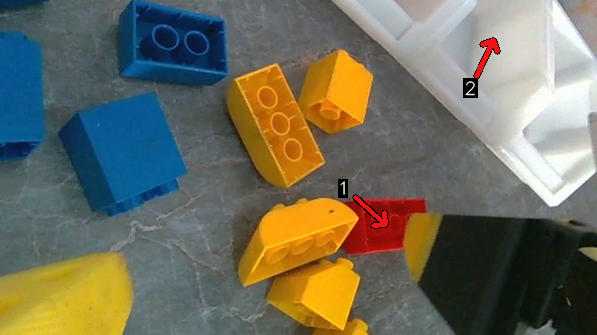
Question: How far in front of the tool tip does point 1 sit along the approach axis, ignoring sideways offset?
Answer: 15.3 centimeters.

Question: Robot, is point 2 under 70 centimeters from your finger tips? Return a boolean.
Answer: True

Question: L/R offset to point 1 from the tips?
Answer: 2.5 centimeters right.

